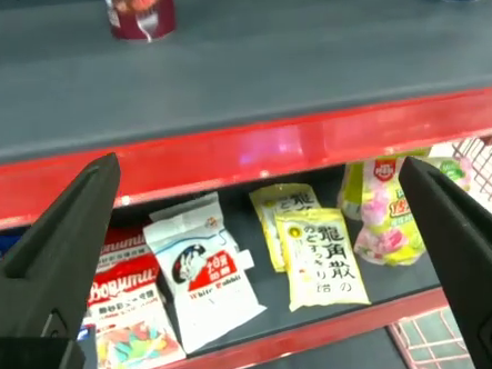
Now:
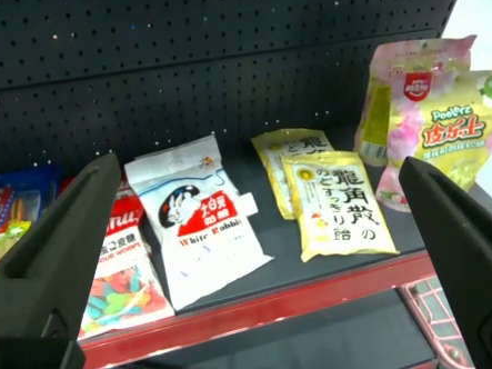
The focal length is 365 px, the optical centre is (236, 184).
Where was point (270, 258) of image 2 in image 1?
[264, 308]
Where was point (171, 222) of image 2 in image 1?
[182, 279]
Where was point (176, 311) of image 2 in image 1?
[187, 354]
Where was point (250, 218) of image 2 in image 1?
[247, 271]
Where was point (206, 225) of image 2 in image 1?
[211, 280]
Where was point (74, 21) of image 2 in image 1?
hidden
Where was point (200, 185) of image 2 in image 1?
[206, 244]
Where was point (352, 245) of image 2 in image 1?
[332, 296]
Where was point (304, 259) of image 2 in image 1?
[292, 309]
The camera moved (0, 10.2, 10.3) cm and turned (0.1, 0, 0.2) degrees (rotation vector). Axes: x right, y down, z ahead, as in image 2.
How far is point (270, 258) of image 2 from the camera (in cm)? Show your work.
In image 1: (264, 308)
Lens distortion: small
Corrected for the turn = (264, 308) rotated by (-0.1, 0, -0.2) degrees = (264, 309)
Parallax in y = 309 - 258 = 51 px
Pixels from centre = 309 - 184 = 125 px
Depth = (focal length · move down - pixels from centre · move ahead) / parallax = (365 · 10.2 - 125 · 10.3) / 51 = (3723 - 1287.5) / 51 = 2435.5 / 51 = 47.8 cm
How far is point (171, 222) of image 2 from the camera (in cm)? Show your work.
In image 1: (182, 279)
Lens distortion: small
Corrected for the turn = (182, 279) rotated by (-0.1, 0, -0.2) degrees = (182, 280)
Parallax in y = 280 - 222 = 58 px
Pixels from centre = 280 - 184 = 96 px
Depth = (focal length · move down - pixels from centre · move ahead) / parallax = (365 · 10.2 - 96 · 10.3) / 58 = (3723 - 988.8) / 58 = 2734.2 / 58 = 47.1 cm
